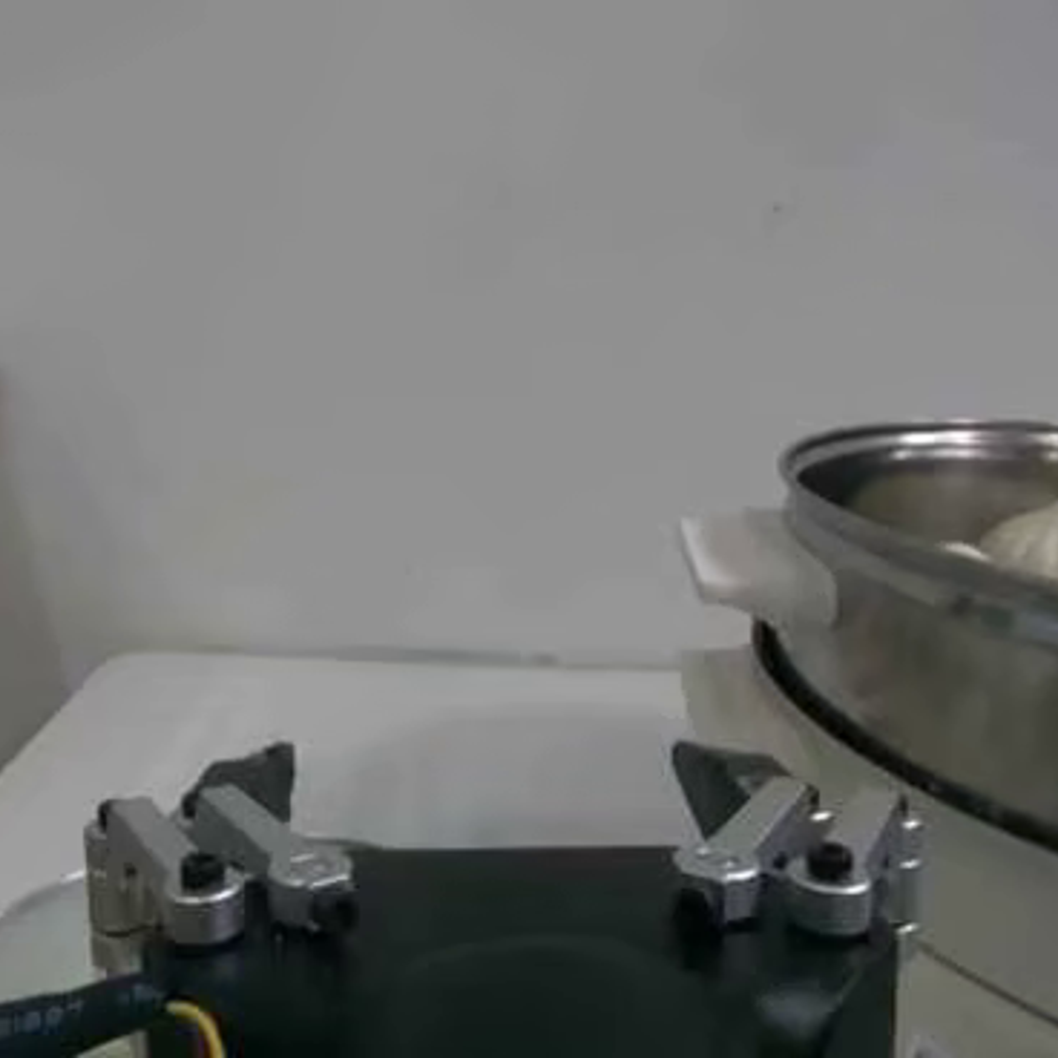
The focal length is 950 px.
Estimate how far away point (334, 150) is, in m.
0.615
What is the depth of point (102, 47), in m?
0.608
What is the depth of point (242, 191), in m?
0.628
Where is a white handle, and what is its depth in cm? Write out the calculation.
Position in the image: (757, 573)
Edges: (691, 567), (826, 567)
Apparent span = 826 - 691 = 135 px
Physical span: about 4.5 cm
Distance = focal length * physical span / apparent span = 950 * 4.5 / 135 = 31.7 cm
